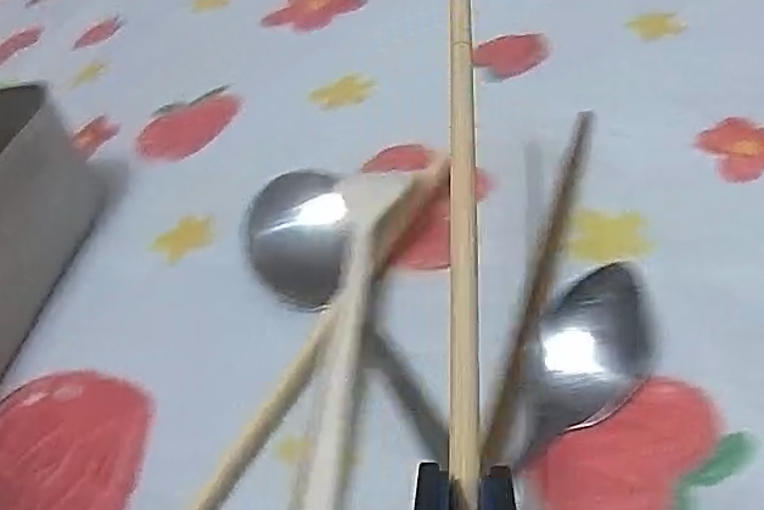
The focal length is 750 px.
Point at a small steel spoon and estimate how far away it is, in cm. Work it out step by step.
Position in the image: (591, 356)
Opposite edges: (538, 332), (615, 409)
Size in pixels = √((615 - 538)² + (409 - 332)²) = 109 px
Actual size ≈ 2.7 cm
Depth = focal length · actual size / size in pixels = 750 · 2.7 / 109 = 18.6 cm
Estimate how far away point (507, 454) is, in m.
0.182
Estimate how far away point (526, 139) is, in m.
0.263
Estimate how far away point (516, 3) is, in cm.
33.5
